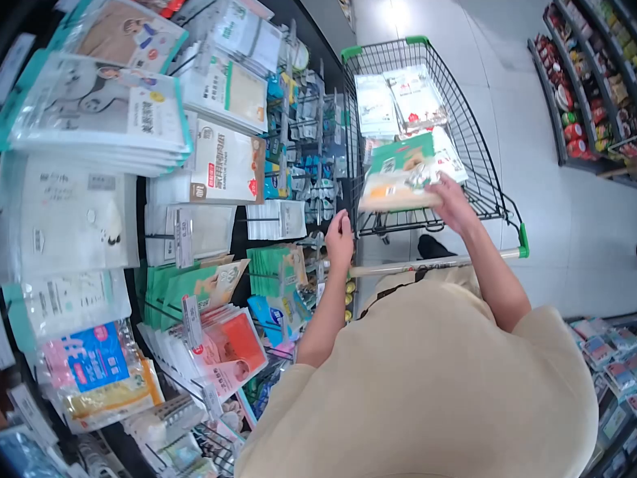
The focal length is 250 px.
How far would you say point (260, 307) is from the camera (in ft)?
2.742

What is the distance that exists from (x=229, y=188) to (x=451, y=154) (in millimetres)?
796

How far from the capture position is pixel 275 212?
787 mm

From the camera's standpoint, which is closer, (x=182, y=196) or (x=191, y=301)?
(x=191, y=301)

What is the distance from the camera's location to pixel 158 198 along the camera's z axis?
46.4 cm

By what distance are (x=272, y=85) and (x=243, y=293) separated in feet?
2.423

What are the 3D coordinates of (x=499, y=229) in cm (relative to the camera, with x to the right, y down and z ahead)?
(109.5, -6.8, 122.3)

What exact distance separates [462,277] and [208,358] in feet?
2.134

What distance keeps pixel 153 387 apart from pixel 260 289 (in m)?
0.470

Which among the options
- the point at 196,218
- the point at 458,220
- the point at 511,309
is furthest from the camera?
the point at 196,218

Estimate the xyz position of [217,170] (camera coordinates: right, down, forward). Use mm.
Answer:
(-233, -159, 526)

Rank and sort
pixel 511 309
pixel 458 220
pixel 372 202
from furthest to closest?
pixel 372 202
pixel 458 220
pixel 511 309

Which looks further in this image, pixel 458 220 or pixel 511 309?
pixel 458 220

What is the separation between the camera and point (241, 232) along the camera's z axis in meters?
0.793

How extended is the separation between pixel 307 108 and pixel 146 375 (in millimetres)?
1171

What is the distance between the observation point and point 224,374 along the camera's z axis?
1.874 feet

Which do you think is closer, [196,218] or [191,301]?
[191,301]

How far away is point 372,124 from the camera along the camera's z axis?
0.931 meters

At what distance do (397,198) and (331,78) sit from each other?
1.001 metres

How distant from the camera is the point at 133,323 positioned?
0.565 meters

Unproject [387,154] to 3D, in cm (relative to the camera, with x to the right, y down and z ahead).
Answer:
(18.5, -22.8, 62.9)

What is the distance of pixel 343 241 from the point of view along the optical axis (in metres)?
0.600

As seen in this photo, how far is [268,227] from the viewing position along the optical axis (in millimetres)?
798
